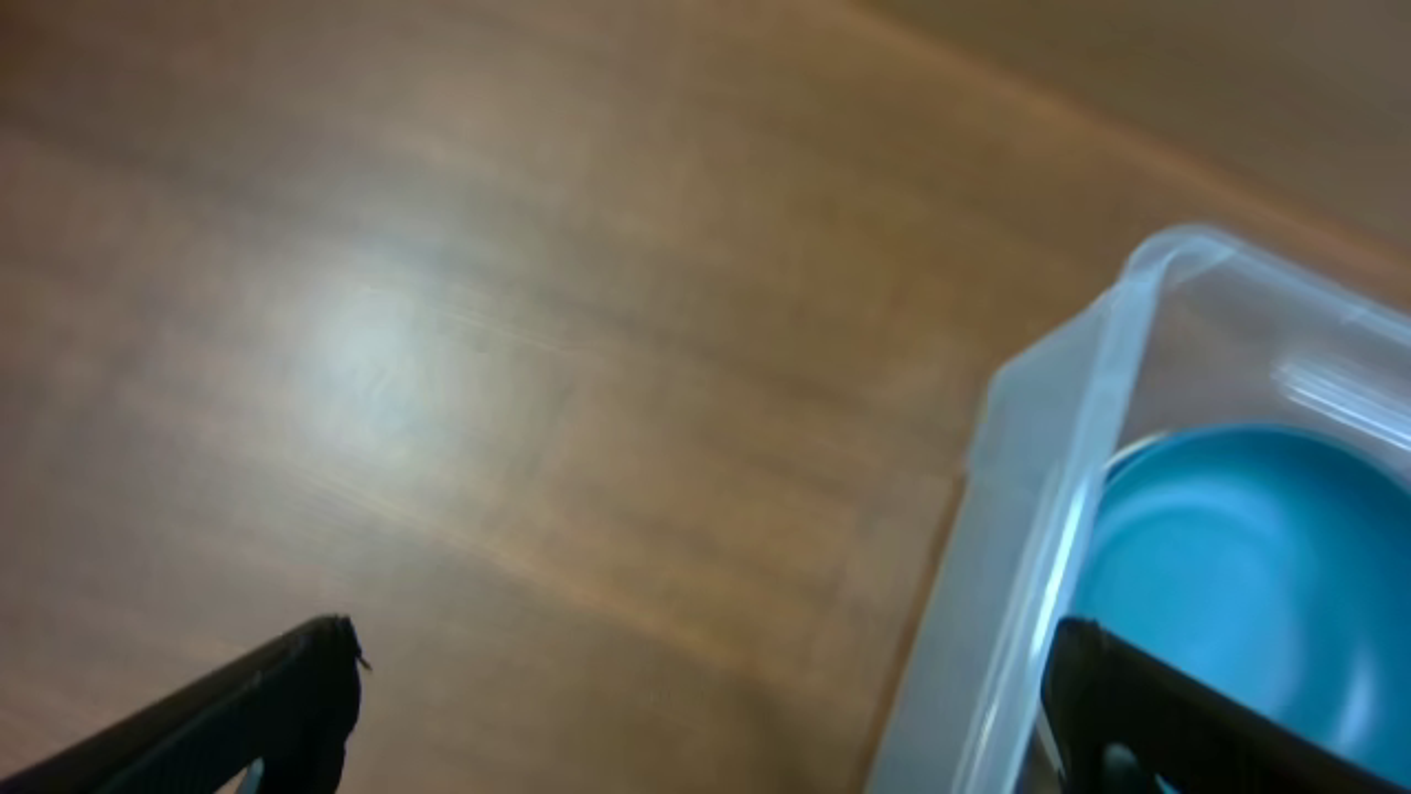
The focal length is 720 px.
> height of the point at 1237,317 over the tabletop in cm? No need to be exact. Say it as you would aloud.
Eleven centimetres.
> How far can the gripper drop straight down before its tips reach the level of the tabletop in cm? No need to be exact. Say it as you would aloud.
Twenty-seven centimetres.
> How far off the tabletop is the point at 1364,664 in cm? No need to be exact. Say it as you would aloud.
Five centimetres.
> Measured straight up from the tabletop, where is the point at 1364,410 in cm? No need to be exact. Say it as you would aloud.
Ten centimetres.
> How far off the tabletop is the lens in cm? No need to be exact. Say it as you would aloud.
Thirty-seven centimetres.
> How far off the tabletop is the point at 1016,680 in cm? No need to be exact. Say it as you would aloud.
Thirteen centimetres.
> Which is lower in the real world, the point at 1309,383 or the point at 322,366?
The point at 322,366.
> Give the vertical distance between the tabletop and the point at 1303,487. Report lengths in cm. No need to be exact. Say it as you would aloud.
Six centimetres.
